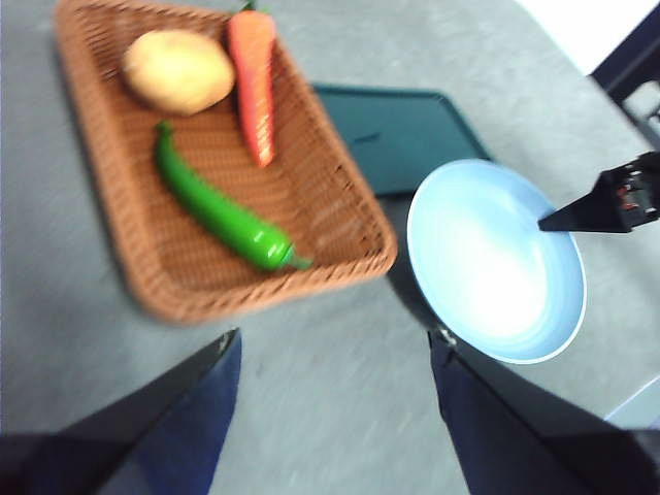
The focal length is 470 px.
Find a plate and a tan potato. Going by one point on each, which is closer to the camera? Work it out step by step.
Plate: at (502, 281), depth ~ 47.0 cm
Tan potato: at (177, 69), depth ~ 36.7 cm
Comparison: 36.7 < 47.0
Answer: tan potato
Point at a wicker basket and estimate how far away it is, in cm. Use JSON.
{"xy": [184, 275], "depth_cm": 33.2}
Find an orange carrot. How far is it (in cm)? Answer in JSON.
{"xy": [251, 26], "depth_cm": 41.9}
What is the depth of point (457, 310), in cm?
42.9
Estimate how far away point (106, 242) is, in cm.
33.1
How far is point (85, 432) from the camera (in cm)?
7.6
